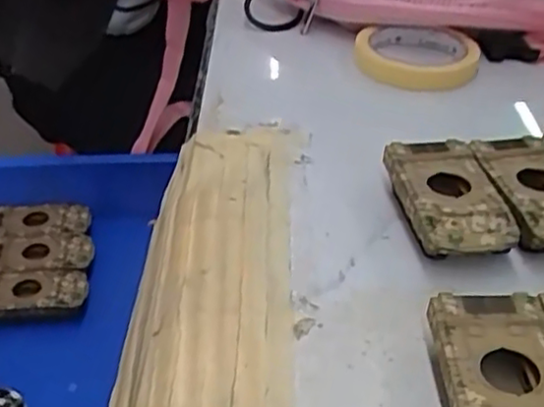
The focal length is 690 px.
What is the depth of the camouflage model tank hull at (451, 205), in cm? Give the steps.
Endpoints: (385, 148), (516, 244)
Physical span ≈ 9.2 cm
Span in the image = √((516 - 385)² + (244 - 148)²) = 162 px
Depth = focal length × physical span / span in the image = 690 × 9.2 / 162 = 39.2 cm
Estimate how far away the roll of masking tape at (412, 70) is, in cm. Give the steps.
Endpoints: (353, 54), (479, 58)
Physical span ≈ 10.1 cm
Span in the image = √((479 - 353)² + (58 - 54)²) = 126 px
Depth = focal length × physical span / span in the image = 690 × 10.1 / 126 = 55.3 cm
